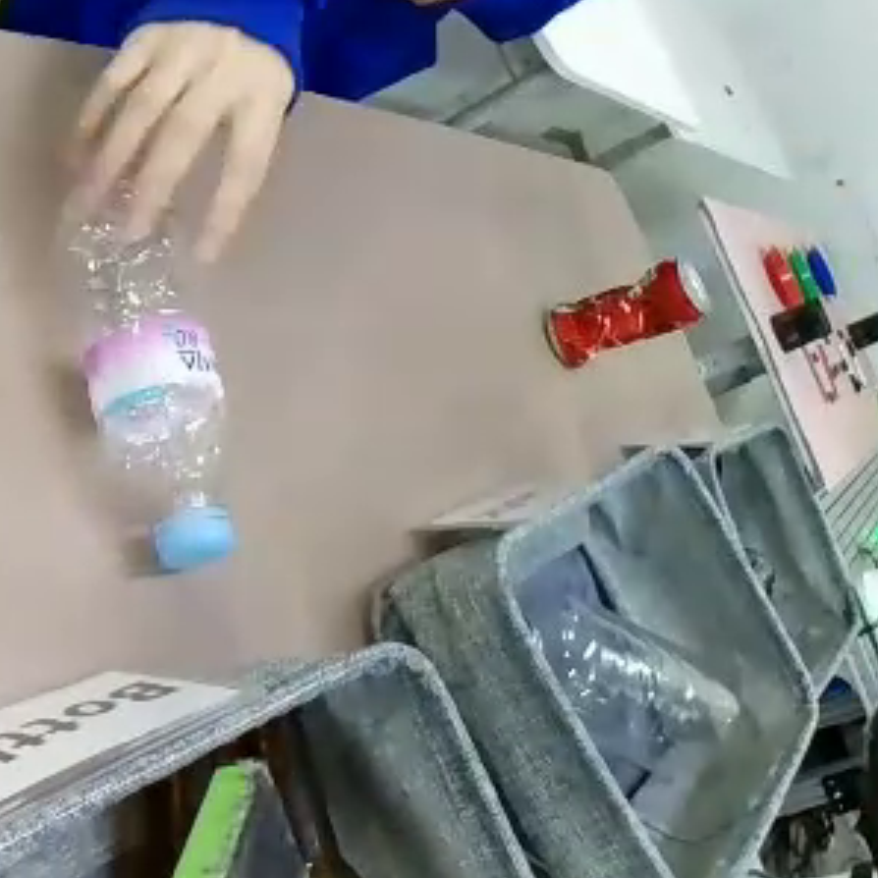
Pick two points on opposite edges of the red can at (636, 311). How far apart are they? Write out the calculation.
Physical size ≈ 13.0 cm
Opposite edges: (551, 348), (703, 283)
Apparent size = √((703 − 551)² + (348 − 283)²) = 165 px
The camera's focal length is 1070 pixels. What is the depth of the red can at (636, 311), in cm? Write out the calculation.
Distance = focal length × physical size / apparent size = 1070 × 13.0 / 165 = 84.3 cm
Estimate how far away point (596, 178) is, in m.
1.10
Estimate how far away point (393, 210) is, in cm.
70.7
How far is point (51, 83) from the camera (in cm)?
46.2
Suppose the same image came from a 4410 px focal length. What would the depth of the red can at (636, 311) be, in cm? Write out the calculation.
Distance = focal length × physical size / apparent size = 4410 × 13.0 / 165 = 347.5 cm
